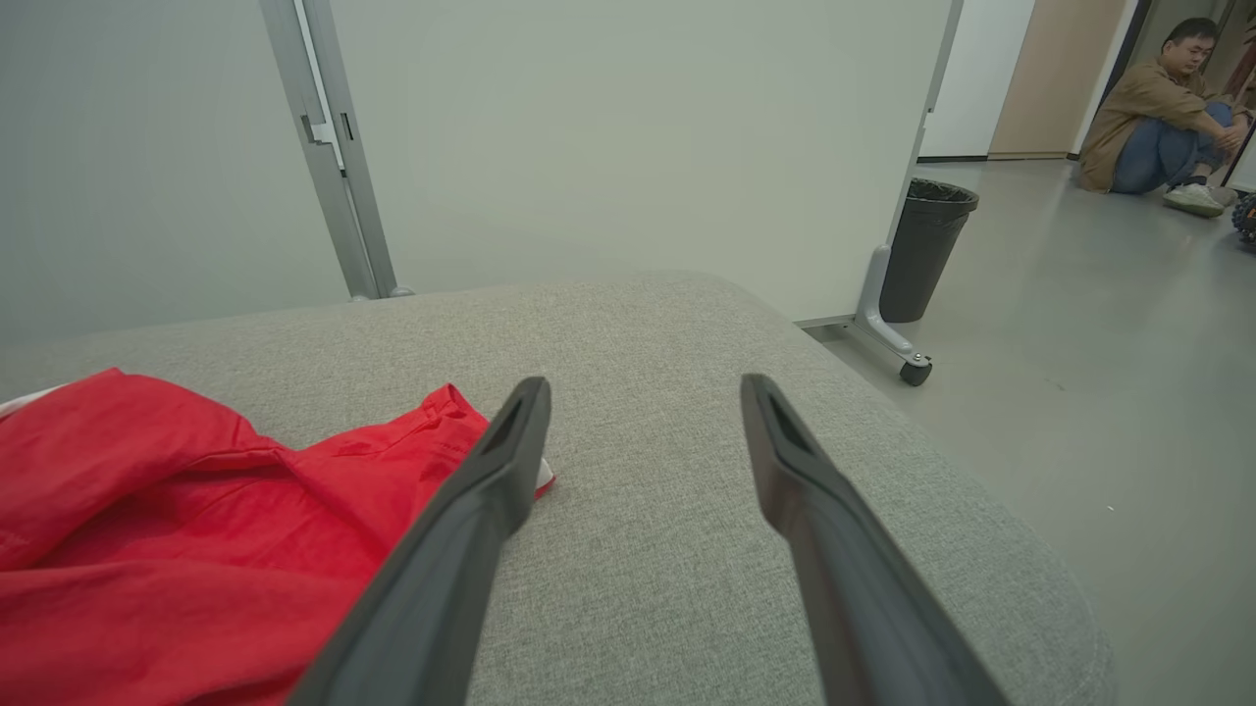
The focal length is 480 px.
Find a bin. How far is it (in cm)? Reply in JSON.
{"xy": [939, 204], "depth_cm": 104.6}
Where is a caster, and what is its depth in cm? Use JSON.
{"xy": [914, 374], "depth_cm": 98.9}
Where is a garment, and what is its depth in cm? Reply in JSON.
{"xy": [1149, 94], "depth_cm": 214.6}
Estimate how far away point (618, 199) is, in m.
0.789
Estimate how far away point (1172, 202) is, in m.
2.235
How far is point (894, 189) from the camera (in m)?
0.924
